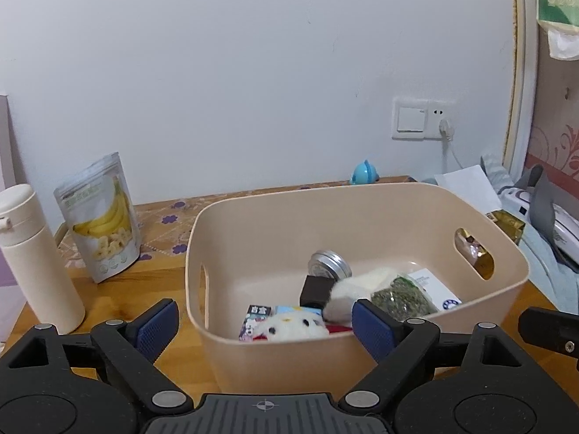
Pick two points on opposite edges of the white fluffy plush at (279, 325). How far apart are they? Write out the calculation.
Real size: about 6.0 cm
Edge pixels: (254, 327), (323, 323)
Apparent size = sqrt((323 - 254)^2 + (327 - 323)^2) = 69 px
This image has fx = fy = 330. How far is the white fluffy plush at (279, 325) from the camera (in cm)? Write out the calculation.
Depth = focal length * real size / apparent size = 330 * 6.0 / 69 = 28.7 cm
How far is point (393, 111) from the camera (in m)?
0.624
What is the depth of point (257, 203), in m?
0.360
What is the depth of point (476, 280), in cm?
30.4
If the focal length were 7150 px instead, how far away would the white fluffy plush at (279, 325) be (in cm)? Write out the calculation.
Depth = focal length * real size / apparent size = 7150 * 6.0 / 69 = 621.7 cm
